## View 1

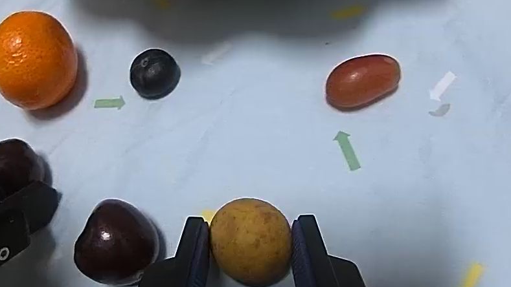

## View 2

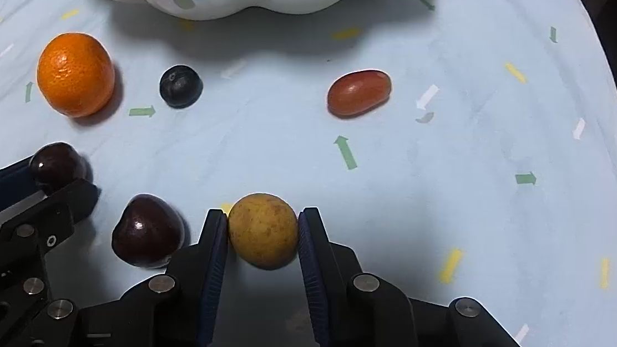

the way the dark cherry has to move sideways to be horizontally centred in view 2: right.
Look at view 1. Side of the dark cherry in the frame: left.
